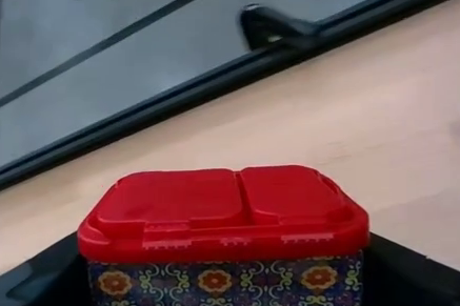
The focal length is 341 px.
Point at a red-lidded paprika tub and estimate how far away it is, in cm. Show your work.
Location: (224, 265)
Edges: (87, 264), (362, 264)
Size in the image = 362 - 87 = 275 px
True size ≈ 5.6 cm
Depth = focal length * true size / size in the image = 341 * 5.6 / 275 = 6.9 cm
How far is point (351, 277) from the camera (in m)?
0.069
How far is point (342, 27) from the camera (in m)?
0.298
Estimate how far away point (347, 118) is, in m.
0.278
